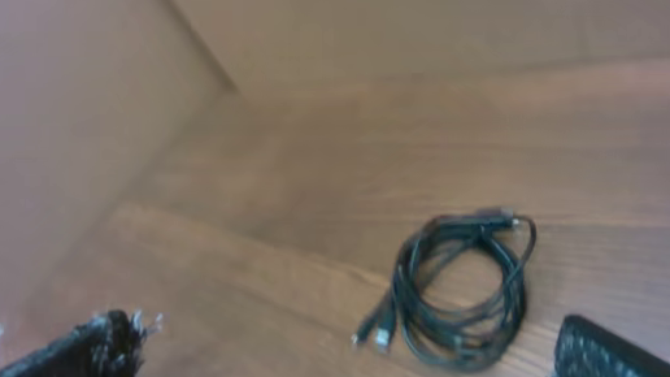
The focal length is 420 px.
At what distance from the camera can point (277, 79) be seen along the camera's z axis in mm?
980

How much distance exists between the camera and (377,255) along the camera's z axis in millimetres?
509

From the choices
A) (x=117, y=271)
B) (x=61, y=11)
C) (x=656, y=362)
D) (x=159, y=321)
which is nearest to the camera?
(x=656, y=362)

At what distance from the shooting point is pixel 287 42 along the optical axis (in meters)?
0.86

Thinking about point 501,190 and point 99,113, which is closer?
point 501,190

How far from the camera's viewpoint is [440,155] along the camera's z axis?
57.1cm

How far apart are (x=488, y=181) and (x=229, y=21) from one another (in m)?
0.68

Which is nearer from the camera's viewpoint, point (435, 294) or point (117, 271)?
point (435, 294)

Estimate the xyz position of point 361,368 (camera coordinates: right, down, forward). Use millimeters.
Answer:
(27, 179, 421)

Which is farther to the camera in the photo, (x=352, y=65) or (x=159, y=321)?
(x=352, y=65)

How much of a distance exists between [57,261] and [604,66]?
1.07m

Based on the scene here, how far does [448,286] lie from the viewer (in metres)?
0.43

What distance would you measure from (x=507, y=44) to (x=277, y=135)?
445 millimetres

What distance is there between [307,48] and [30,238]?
26.82 inches

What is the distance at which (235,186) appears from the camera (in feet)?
2.54

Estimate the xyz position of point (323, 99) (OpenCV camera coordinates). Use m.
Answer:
(-0.021, -0.178, 0.841)

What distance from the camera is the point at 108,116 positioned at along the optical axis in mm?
960

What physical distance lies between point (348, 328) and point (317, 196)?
23.0 centimetres

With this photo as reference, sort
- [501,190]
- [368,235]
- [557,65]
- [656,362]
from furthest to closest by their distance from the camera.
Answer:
[557,65] → [368,235] → [501,190] → [656,362]

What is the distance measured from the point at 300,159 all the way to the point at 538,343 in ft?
1.57

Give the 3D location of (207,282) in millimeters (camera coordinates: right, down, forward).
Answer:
(-187, 138, 629)

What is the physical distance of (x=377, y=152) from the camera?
2.111ft

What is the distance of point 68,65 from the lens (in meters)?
0.89
